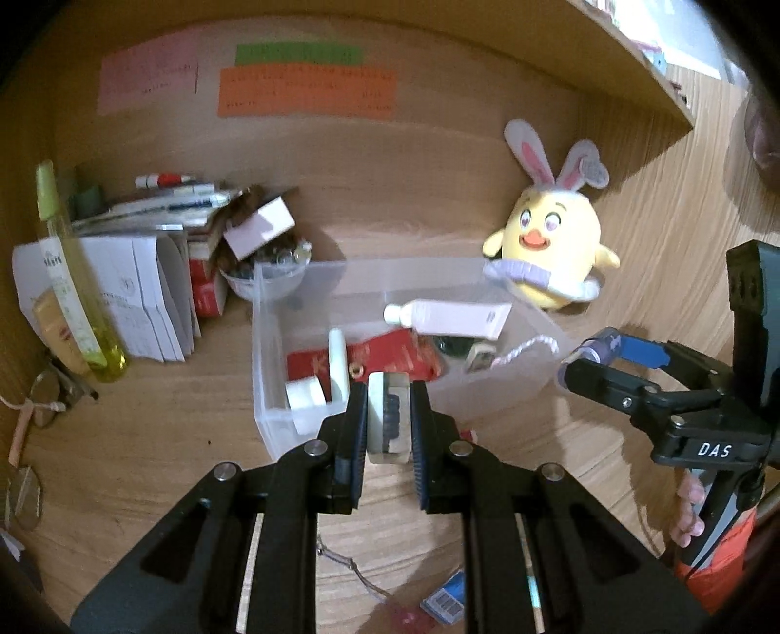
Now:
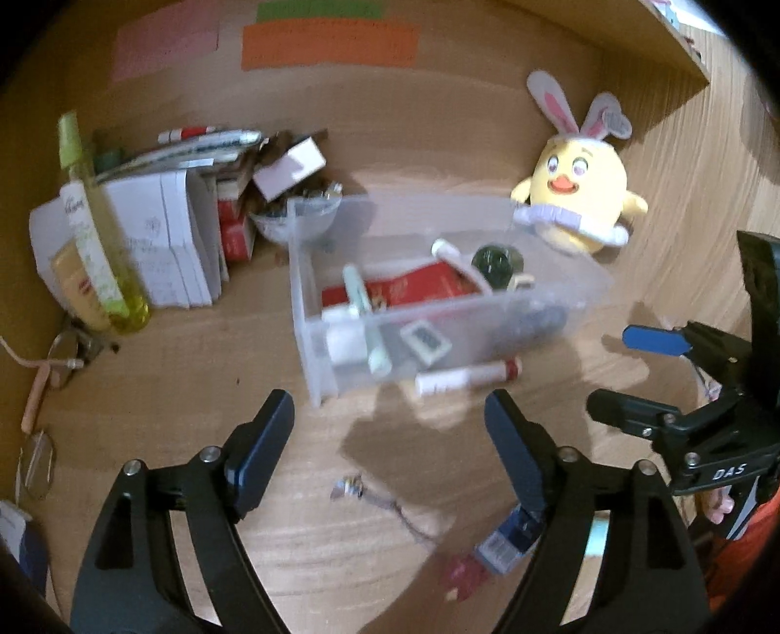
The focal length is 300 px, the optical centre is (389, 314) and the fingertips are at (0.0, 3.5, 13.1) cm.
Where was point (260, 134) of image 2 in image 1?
[230, 194]
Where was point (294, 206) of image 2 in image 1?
[262, 270]
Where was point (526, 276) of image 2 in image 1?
[486, 346]
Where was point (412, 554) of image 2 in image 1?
[366, 604]
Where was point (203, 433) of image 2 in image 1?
[178, 488]
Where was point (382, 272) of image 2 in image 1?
[348, 335]
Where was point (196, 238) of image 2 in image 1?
[168, 300]
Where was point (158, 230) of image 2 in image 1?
[132, 290]
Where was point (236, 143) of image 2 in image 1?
[206, 203]
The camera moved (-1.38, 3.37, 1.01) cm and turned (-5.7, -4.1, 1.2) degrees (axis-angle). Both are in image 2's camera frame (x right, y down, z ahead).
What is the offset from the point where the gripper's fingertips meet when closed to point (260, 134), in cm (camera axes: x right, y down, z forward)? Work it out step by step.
Same point in image 1: (230, 194)
Lens distortion: too large to triangulate
Depth by eye ≈ 21.3 cm
Right of the camera ≈ -11.5 cm
Down from the camera ≈ -15.9 cm
Offset = (right, down, depth) − fingertips = (-11.5, -15.9, 21.3) − (0.0, 3.5, 13.1) = (-11.5, -19.4, 8.2) cm
Between the fingers? no
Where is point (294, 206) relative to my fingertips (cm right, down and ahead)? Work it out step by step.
Same point in image 1: (262, 270)
Lens distortion: too large to triangulate
Depth by eye ≈ 24.6 cm
Right of the camera ≈ -8.4 cm
Down from the camera ≈ -9.7 cm
Offset = (right, down, depth) − fingertips = (-8.4, -9.7, 24.6) − (0.0, 3.5, 13.1) = (-8.4, -13.2, 11.5) cm
Between the fingers? no
